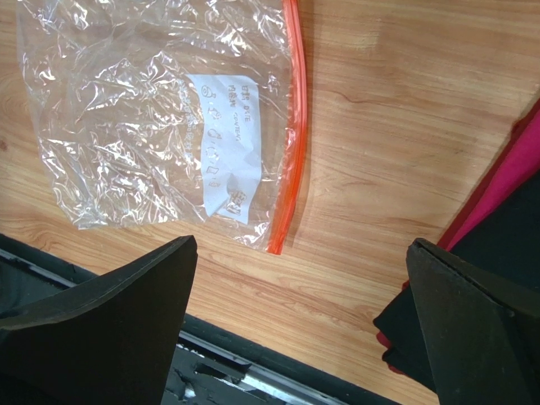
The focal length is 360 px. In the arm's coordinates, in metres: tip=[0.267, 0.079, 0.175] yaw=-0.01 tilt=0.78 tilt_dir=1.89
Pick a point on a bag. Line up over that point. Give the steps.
Bag: at (163, 79)
Spot straight below the gripper: (361, 193)
Gap right in the picture ≈ -0.189 m
Gap up in the picture ≈ 0.103 m
Picture right, in the arm's axes = (cos(yaw), sin(yaw)) = (cos(-0.01), sin(-0.01)) = (1.000, -0.010)
Picture up, in the arm's axes = (-sin(yaw), cos(yaw)) = (0.010, 1.000)
Move = gap right × picture right + gap up × picture up = -0.189 × (1.000, -0.010) + 0.103 × (0.010, 1.000) = (-0.188, 0.105) m
Goal = tip + move = (0.267, 0.079) + (-0.188, 0.105) = (0.079, 0.184) m
Distance to move = √((-0.188)² + 0.105²) = 0.215 m
Already lined up (within 0.02 m)? 0.215 ≥ 0.02, so no
